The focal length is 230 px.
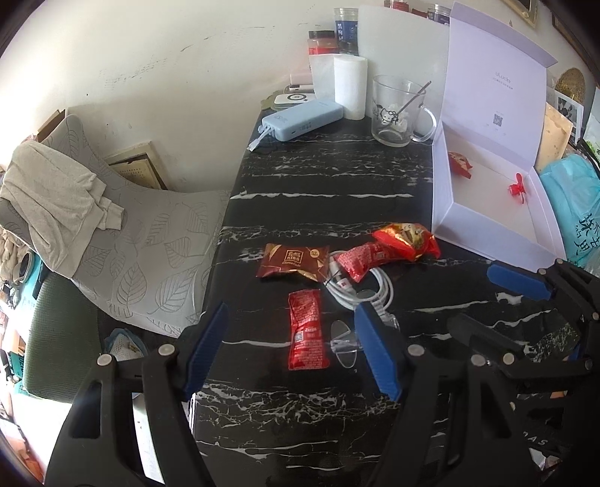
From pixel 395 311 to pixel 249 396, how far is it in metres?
0.157

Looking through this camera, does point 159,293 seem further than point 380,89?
Yes

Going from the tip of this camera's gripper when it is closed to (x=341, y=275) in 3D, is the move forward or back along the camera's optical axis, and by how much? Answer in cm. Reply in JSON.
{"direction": "forward", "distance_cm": 8.6}

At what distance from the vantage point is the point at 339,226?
262 millimetres

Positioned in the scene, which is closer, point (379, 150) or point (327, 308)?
point (327, 308)

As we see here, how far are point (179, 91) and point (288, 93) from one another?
334 millimetres

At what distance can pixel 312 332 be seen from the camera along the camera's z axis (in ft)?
0.611

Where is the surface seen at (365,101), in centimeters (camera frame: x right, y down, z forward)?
(14.1, -27.3, 37.5)

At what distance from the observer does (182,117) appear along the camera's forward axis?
22.95 inches

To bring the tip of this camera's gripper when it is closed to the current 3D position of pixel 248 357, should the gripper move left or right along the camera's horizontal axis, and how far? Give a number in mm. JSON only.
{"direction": "left", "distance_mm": 40}

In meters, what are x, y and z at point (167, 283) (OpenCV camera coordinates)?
(-0.338, 0.115, 0.553)

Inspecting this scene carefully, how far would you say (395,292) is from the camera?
8.30 inches

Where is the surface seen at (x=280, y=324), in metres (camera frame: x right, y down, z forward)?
(-0.012, 0.078, 0.205)

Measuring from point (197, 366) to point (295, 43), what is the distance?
0.627 metres

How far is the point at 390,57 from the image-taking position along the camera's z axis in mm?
284

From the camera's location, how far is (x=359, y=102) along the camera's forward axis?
1.222 feet

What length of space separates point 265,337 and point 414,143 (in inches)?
15.64

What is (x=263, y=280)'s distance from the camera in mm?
231

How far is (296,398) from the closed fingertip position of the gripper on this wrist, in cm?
10.6

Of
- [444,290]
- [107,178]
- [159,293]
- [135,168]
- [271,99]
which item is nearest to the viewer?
[444,290]

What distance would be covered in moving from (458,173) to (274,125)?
321 mm

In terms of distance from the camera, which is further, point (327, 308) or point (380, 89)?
point (380, 89)

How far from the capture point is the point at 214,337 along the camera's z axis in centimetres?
9.5

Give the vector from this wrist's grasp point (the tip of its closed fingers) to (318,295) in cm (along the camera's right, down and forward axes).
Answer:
(2.5, 1.7, 8.3)

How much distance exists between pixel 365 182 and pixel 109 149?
0.934 m

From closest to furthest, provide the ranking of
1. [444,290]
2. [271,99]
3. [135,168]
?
[444,290], [271,99], [135,168]

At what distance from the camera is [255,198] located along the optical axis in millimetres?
298
